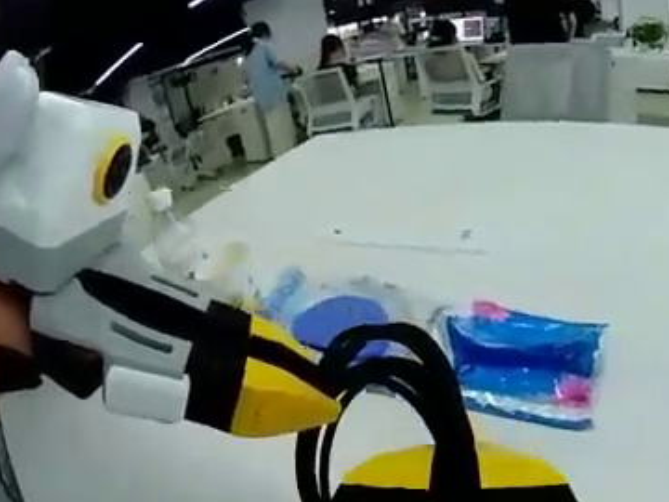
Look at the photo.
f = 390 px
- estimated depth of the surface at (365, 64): 130.0 inches.
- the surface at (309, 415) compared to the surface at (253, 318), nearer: The surface at (309, 415).
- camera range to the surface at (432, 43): 94.7 inches.
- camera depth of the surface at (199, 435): 12.9 inches.
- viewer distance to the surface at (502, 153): 27.3 inches.
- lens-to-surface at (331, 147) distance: 42.0 inches.
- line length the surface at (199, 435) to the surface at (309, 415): 9.6 inches.
